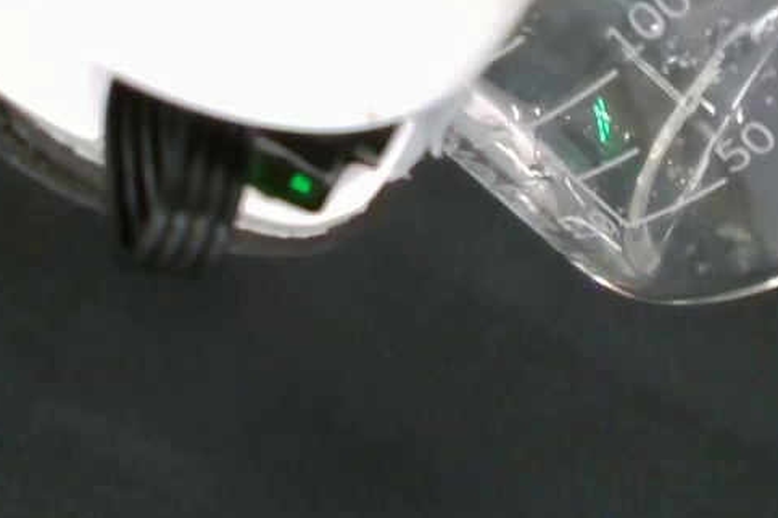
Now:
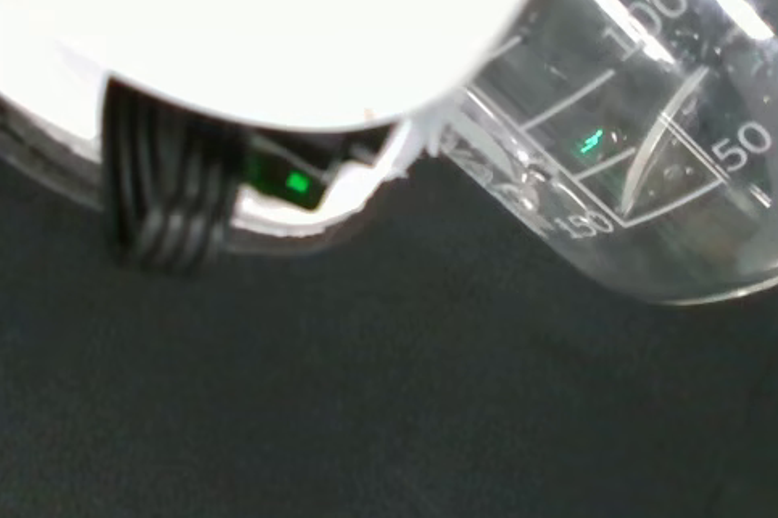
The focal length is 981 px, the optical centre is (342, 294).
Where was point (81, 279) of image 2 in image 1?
[111, 352]
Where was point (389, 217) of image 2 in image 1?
[450, 271]
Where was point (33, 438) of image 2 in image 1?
out of view
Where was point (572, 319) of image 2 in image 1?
[682, 376]
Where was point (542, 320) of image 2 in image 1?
[644, 379]
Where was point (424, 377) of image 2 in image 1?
[505, 448]
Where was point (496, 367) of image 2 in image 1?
[593, 435]
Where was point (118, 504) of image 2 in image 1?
out of view
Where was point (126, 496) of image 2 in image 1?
out of view
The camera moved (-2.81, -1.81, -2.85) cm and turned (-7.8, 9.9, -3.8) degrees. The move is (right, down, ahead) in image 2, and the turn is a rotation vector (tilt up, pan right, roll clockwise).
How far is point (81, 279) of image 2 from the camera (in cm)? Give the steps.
Same point in image 1: (111, 352)
Lens distortion: small
Without the rotation = (111, 352) rotated by (7.8, -9.9, 3.8) degrees = (-77, 195)
Parallax in x = -77 - 81 = -158 px
Pixels from centre = -77 - 342 = -419 px
Depth = (focal length * move right - pixels from centre * move ahead) / parallax = (981 * (-2.81) - (-419) * (-2.85)) / (-158) = (-2756.61 - 1194.15) / (-158) = -3950.76 / (-158) = 25.0 cm
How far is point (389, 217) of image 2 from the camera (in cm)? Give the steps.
Same point in image 1: (450, 271)
Lens distortion: small
Without the rotation = (450, 271) rotated by (7.8, -9.9, 3.8) degrees = (286, 138)
Parallax in x = 286 - 389 = -103 px
Pixels from centre = 286 - 342 = -56 px
Depth = (focal length * move right - pixels from centre * move ahead) / parallax = (981 * (-2.81) - (-56) * (-2.85)) / (-103) = (-2756.61 - 159.6) / (-103) = -2916.21 / (-103) = 28.3 cm
